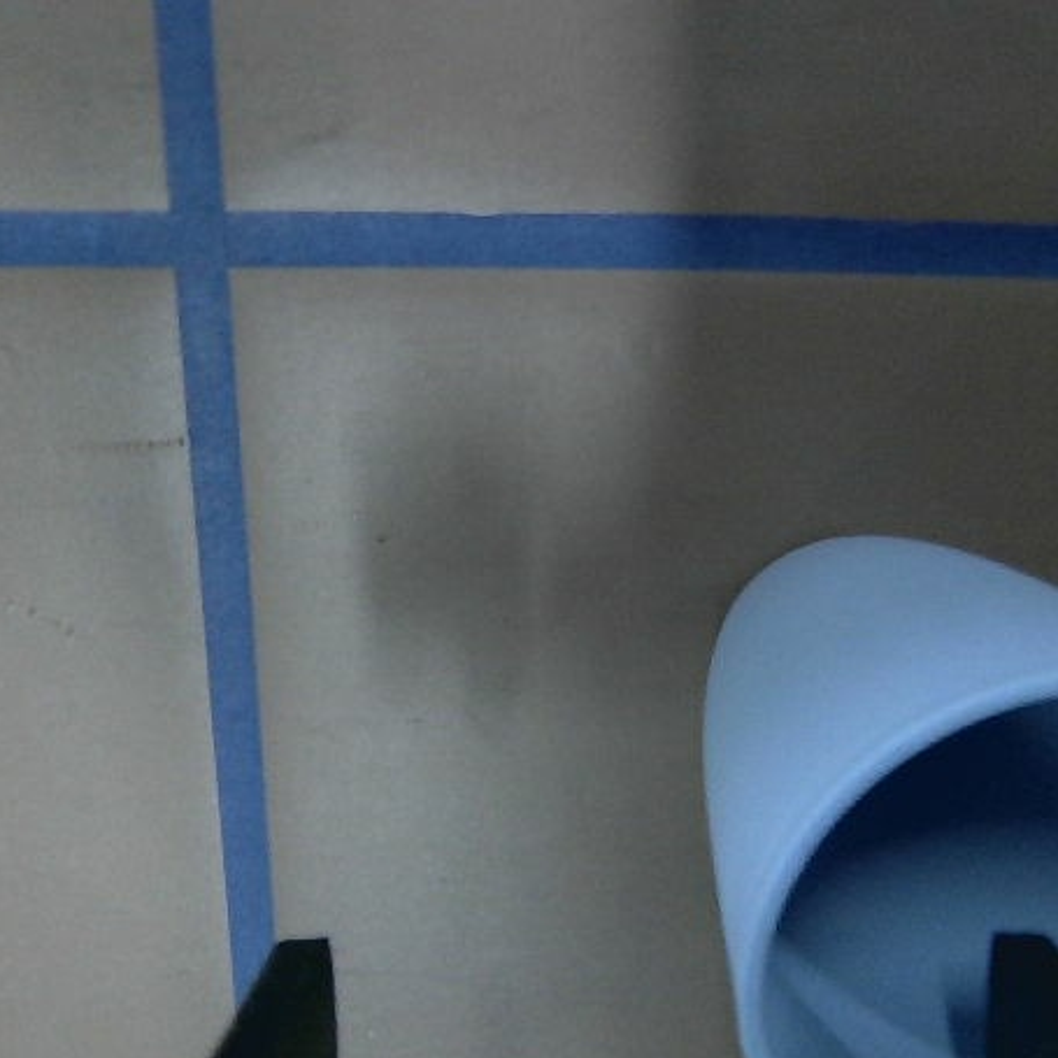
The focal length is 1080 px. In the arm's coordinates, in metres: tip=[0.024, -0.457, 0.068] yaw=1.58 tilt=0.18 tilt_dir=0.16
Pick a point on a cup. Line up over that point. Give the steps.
Cup: at (880, 675)
Spot straight below the gripper: (631, 738)
Offset right in the image ≈ 0.025 m
Offset up in the image ≈ 0.048 m
Image right, in the arm's axes = (cos(yaw), sin(yaw)) = (cos(1.58), sin(1.58)) = (-0.009, 1.000)
Image up, in the arm's axes = (-sin(yaw), cos(yaw)) = (-1.000, -0.009)
Move = offset right × image right + offset up × image up = 0.025 × (-0.009, 1.000) + 0.048 × (-1.000, -0.009) = (-0.048, 0.025) m
Goal = tip + move = (0.024, -0.457) + (-0.048, 0.025) = (-0.024, -0.432) m
Distance to move = √((-0.048)² + 0.025²) = 0.054 m
Already lined up (within 0.02 m)? 0.054 ≥ 0.02, so no
